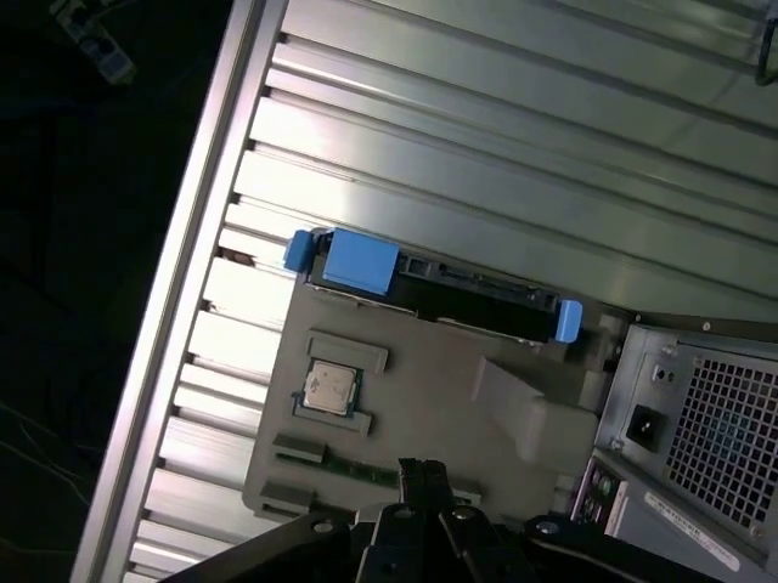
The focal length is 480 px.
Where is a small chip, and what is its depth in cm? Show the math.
Pixel: (331, 383)
Edge pixels: (305, 382), (352, 393)
Size in pixels = sqrt((352 - 305)**2 + (393 - 382)**2) = 48 px
Actual size ~ 3.3 cm
Distance = focal length * actual size / size in pixels = 480 * 3.3 / 48 = 33.0 cm
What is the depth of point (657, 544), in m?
0.254
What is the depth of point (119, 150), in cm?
112.0
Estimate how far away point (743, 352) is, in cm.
25.5
